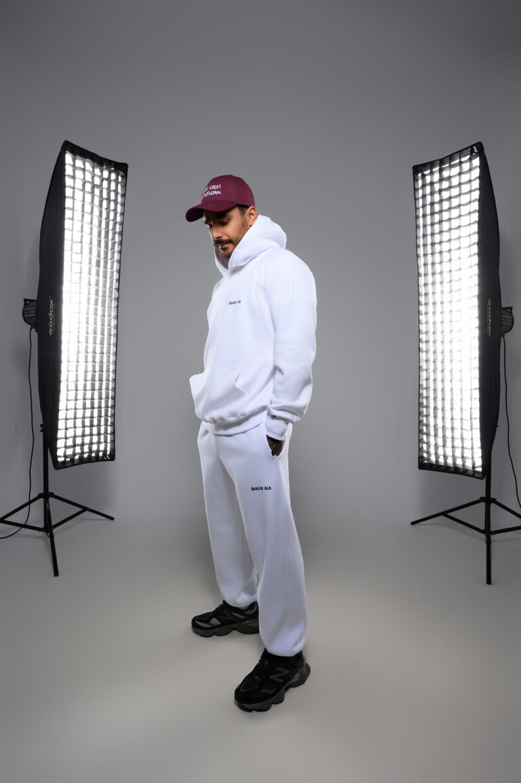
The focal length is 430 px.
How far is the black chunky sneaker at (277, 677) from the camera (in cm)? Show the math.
Edge pixels: (301, 652), (257, 712)
Actual size across the view ~ 24.8 cm
Size in the image = sqrt((301 - 257)**2 + (712 - 652)**2) = 74 px
Distance = focal length * actual size / size in the image = 430 * 24.8 / 74 = 144.1 cm
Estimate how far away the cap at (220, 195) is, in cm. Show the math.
Edge pixels: (185, 214), (253, 197)
Actual size across the view ~ 25.2 cm
Size in the image = sqrt((253 - 185)**2 + (214 - 197)**2) = 70 px
Distance = focal length * actual size / size in the image = 430 * 25.2 / 70 = 154.8 cm
